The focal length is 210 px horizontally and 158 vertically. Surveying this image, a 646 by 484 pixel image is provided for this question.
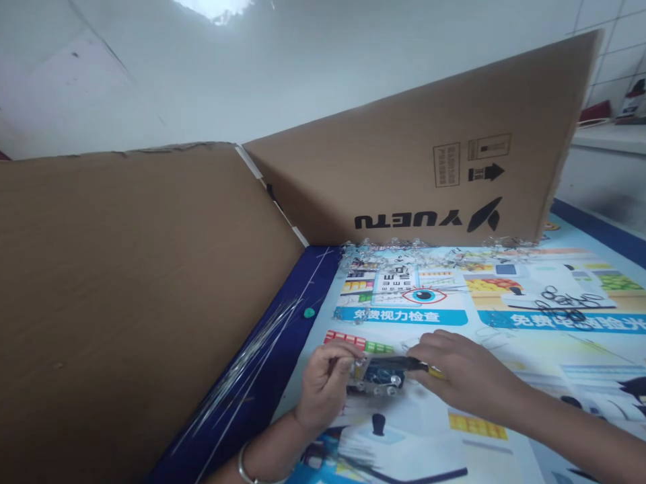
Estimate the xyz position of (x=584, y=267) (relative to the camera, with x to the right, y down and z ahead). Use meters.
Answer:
(0.506, 0.066, 0.361)

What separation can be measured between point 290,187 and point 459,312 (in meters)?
0.57

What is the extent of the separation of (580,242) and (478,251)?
22.8cm

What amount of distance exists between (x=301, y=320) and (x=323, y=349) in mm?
233

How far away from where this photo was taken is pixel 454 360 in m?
0.20

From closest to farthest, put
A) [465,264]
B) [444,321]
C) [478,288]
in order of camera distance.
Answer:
1. [444,321]
2. [478,288]
3. [465,264]

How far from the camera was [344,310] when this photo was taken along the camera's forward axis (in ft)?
1.49

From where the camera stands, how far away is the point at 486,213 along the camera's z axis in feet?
1.45

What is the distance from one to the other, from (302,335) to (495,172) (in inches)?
22.98

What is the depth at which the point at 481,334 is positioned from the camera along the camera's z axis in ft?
1.04

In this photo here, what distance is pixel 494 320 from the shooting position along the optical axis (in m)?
0.33

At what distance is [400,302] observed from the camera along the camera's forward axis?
1.406 ft

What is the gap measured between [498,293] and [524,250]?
0.555ft

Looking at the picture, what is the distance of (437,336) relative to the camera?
9.98 inches

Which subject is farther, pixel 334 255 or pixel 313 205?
pixel 334 255

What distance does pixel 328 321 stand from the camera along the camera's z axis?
443mm

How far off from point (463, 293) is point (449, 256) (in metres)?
0.12

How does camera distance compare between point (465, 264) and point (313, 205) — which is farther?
point (313, 205)

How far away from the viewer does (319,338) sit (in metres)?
0.41

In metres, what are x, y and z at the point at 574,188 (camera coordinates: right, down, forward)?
(0.854, -0.245, 0.631)

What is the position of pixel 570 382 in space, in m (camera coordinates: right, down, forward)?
(0.302, 0.228, 0.231)

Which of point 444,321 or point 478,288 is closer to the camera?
point 444,321

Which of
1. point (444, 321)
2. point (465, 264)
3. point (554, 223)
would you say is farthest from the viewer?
point (554, 223)
